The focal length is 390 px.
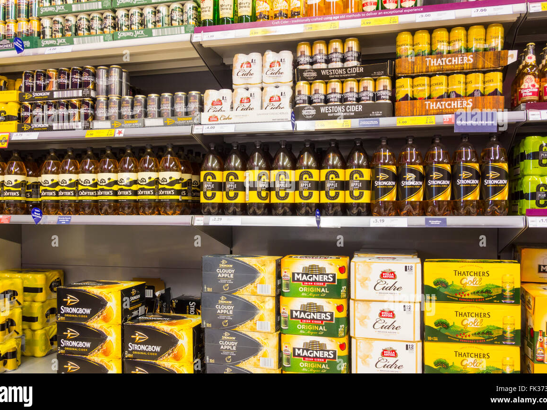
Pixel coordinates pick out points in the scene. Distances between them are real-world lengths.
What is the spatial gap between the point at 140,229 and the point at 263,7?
1.64 m

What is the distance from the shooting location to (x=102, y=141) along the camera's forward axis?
8.42 ft

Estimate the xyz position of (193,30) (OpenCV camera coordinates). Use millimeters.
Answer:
(-433, -949, 2110)

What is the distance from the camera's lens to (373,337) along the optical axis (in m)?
1.80

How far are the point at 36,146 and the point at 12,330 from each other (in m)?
1.24

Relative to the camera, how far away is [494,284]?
1.74 m

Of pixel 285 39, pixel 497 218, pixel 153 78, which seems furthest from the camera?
pixel 153 78

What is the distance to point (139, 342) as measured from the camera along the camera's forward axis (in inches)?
78.9

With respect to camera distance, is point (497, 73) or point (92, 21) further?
point (92, 21)

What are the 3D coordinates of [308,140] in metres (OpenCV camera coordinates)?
(0.19, -0.34, 2.08)

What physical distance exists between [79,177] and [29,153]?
0.81 meters

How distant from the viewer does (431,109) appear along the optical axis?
187cm

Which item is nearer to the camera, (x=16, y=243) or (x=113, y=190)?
(x=113, y=190)

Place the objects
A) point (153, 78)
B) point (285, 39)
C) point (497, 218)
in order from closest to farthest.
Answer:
point (497, 218), point (285, 39), point (153, 78)

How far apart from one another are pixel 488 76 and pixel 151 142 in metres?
1.96

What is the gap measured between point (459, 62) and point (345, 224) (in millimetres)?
936

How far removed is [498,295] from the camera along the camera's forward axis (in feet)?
5.70

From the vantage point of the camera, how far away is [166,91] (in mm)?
2733

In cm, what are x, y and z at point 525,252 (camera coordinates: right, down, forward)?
(124, 23, 195)

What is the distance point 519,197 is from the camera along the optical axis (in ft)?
6.15

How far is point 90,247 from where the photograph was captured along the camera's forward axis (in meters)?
2.80

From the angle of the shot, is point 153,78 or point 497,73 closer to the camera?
point 497,73
